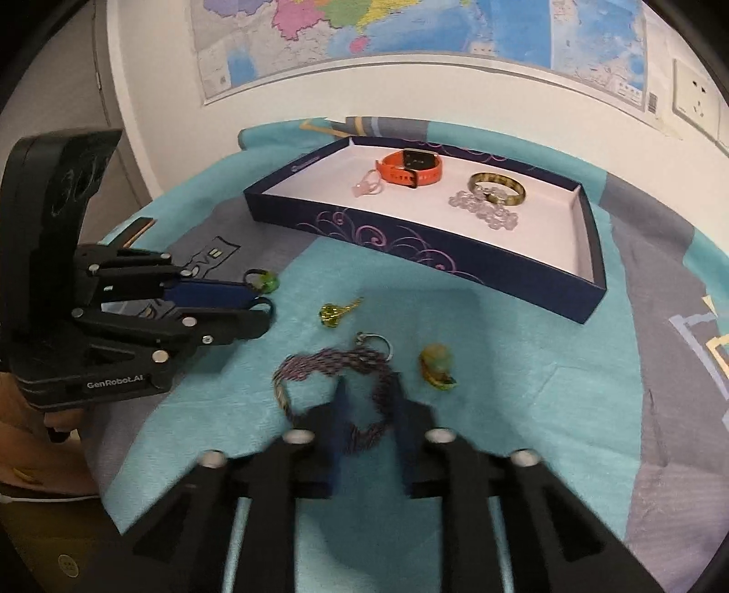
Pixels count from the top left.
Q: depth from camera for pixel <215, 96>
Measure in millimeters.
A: 464 mm.
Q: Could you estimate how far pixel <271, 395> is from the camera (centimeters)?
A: 13.0 cm.
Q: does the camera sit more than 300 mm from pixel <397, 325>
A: No.
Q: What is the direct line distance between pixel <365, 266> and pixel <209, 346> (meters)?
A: 0.114 m.
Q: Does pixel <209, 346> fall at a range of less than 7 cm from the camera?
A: No.
